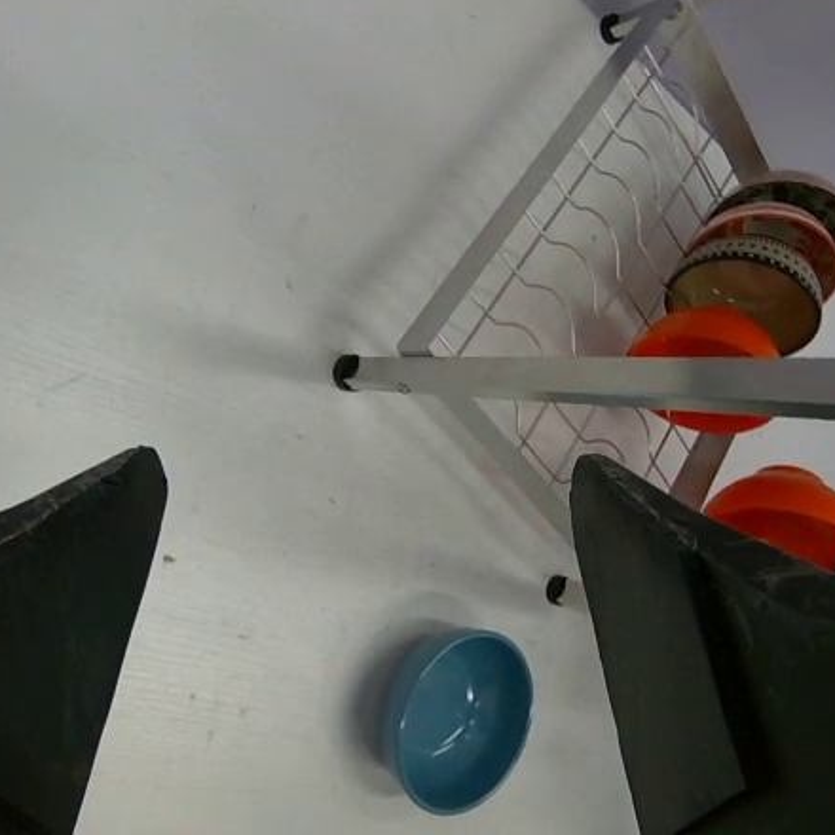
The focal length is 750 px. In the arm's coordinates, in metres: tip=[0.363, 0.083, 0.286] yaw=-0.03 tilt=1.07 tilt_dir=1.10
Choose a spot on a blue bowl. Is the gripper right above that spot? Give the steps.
Blue bowl: pixel (456, 720)
Spot straight below the gripper: (47, 433)
Offset right in the image: about 0.268 m
Offset up in the image: about -0.204 m
Image right, in the arm's axes = (cos(yaw), sin(yaw)) = (cos(-0.03), sin(-0.03)) = (1.000, -0.030)
Image up, in the arm's axes = (-sin(yaw), cos(yaw)) = (0.030, 1.000)
Move = offset right * image right + offset up * image up = 0.268 * (1.000, -0.030) + (-0.204) * (0.030, 1.000) = (0.262, -0.212) m
New position = tip + move = (0.363, 0.083) + (0.262, -0.212) = (0.625, -0.129) m
Length of the move = sqrt(0.262^2 + (-0.212)^2) = 0.337 m
Lined up (within 0.02 m)? 0.337 >= 0.02, so no
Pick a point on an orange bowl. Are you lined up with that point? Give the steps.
Orange bowl: pixel (786, 507)
Spot straight below the gripper: (47, 433)
Offset right in the image: about 0.406 m
Offset up in the image: about -0.050 m
Image right, in the arm's axes = (cos(yaw), sin(yaw)) = (cos(-0.03), sin(-0.03)) = (1.000, -0.030)
Image up, in the arm's axes = (-sin(yaw), cos(yaw)) = (0.030, 1.000)
Move = offset right * image right + offset up * image up = 0.406 * (1.000, -0.030) + (-0.050) * (0.030, 1.000) = (0.405, -0.062) m
New position = tip + move = (0.363, 0.083) + (0.405, -0.062) = (0.768, 0.021) m
Length of the move = sqrt(0.405^2 + (-0.062)^2) = 0.410 m
Lined up (within 0.02 m)? 0.410 >= 0.02, so no
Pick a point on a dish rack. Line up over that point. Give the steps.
Dish rack: pixel (520, 340)
Spot straight below the gripper: (47, 433)
Offset right in the image: about 0.293 m
Offset up in the image: about 0.059 m
Image right, in the arm's axes = (cos(yaw), sin(yaw)) = (cos(-0.03), sin(-0.03)) = (1.000, -0.030)
Image up, in the arm's axes = (-sin(yaw), cos(yaw)) = (0.030, 1.000)
Move = offset right * image right + offset up * image up = 0.293 * (1.000, -0.030) + 0.059 * (0.030, 1.000) = (0.295, 0.050) m
New position = tip + move = (0.363, 0.083) + (0.295, 0.050) = (0.658, 0.133) m
Length of the move = sqrt(0.295^2 + 0.050^2) = 0.299 m
Lined up to begin with (within 0.02 m)? 0.299 >= 0.02, so no
